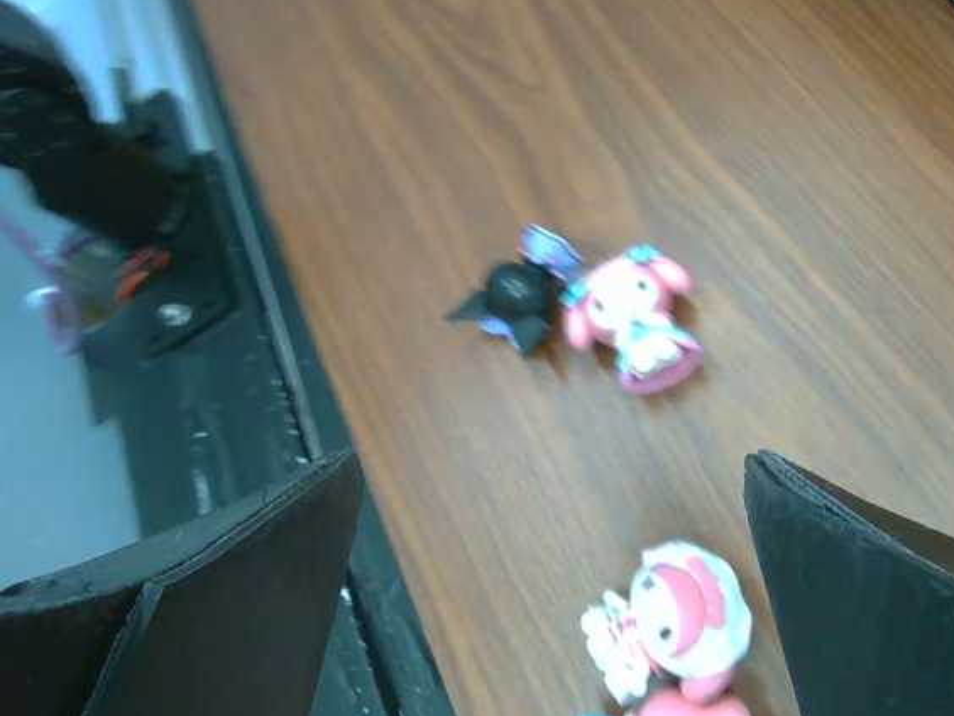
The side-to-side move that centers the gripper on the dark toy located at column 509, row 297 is 2 cm left.
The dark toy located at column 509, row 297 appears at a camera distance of 31 cm.
